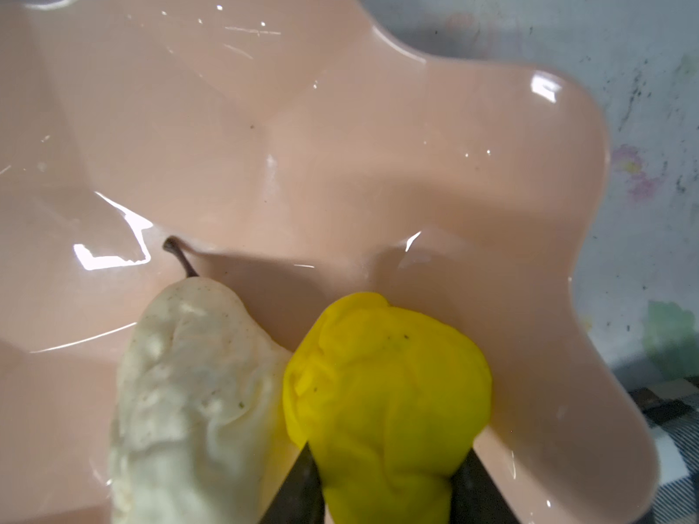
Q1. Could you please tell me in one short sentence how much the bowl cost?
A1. I'm afraid the photo can't show what the bowl cost.

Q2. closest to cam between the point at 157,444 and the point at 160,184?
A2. the point at 157,444

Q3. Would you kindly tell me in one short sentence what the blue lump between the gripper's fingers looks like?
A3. The lump between the gripper's fingers is actually yellow, with a smooth, creased surface.

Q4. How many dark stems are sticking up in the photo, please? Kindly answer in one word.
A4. One

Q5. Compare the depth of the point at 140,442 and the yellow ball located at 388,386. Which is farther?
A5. the point at 140,442

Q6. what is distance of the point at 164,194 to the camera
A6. 0.12 metres

